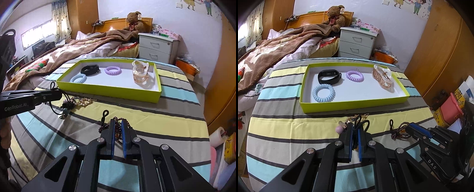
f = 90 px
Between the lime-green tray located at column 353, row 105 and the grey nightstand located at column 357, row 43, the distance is ninety centimetres.
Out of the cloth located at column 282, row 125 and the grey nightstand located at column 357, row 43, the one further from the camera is the grey nightstand.
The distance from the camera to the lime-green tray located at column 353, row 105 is eighteen centimetres.
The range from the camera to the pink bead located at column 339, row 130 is fifteen centimetres.
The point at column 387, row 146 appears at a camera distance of sixteen centimetres.
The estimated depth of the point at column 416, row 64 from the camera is eighty-eight centimetres.
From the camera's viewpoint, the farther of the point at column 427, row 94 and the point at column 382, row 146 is the point at column 427, row 94.
